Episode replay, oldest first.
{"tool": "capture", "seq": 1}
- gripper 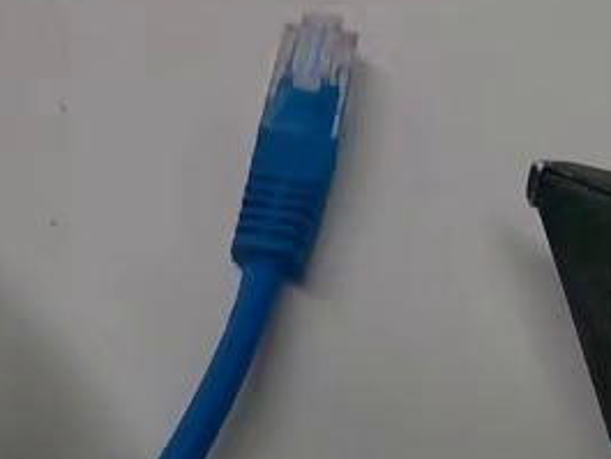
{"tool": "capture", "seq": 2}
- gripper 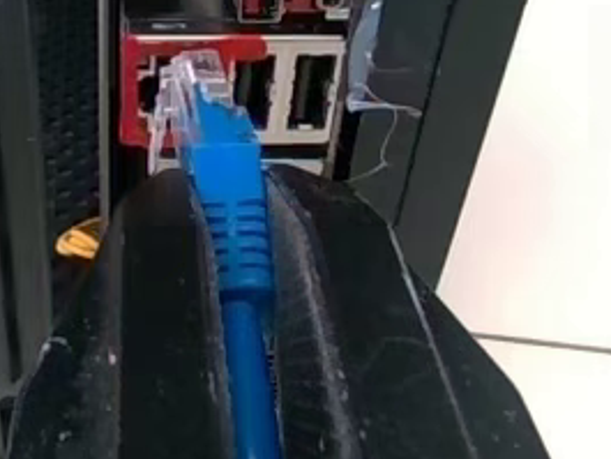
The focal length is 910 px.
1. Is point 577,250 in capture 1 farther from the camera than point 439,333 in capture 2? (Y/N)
Y.
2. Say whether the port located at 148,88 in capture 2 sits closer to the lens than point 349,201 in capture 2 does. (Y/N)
N.
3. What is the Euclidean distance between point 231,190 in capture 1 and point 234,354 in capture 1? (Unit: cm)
2.8 cm.
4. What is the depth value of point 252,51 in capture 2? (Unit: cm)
13.2 cm.
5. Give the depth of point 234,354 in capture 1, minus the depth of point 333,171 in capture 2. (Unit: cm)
-3.6 cm.
